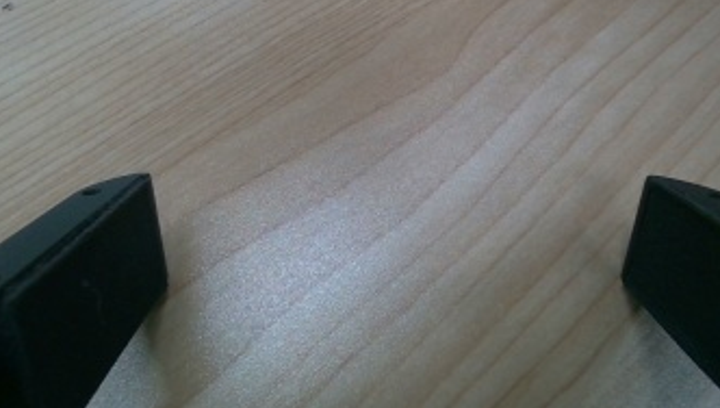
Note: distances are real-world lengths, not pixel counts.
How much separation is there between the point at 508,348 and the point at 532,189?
0.119ft

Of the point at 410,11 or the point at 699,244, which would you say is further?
the point at 410,11

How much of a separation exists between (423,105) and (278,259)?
0.052 m

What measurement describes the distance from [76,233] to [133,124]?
5.4 cm

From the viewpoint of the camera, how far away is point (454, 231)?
10.4 centimetres

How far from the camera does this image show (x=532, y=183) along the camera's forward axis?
10.9 centimetres

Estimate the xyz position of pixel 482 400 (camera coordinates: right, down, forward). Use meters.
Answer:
(0.024, 0.038, 0.091)

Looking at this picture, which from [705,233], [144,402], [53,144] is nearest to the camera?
[705,233]

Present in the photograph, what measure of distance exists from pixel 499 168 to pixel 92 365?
0.292 feet

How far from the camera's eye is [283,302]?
0.098m

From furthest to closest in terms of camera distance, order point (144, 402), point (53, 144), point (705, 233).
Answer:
point (53, 144) → point (144, 402) → point (705, 233)

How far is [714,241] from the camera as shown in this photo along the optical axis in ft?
0.227

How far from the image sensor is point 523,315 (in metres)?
0.097

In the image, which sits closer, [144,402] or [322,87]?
[144,402]

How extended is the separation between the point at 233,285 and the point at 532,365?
0.063m

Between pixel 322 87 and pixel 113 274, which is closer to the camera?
pixel 113 274

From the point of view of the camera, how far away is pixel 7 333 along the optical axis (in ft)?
0.182

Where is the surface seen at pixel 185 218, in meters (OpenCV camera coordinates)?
(-0.039, 0.003, 0.105)

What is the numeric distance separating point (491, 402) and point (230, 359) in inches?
2.04

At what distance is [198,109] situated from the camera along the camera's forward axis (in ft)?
0.378

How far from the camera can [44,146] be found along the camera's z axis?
4.37 inches

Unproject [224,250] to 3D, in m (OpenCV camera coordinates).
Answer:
(-0.029, 0.010, 0.102)

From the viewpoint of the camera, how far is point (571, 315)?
0.320ft
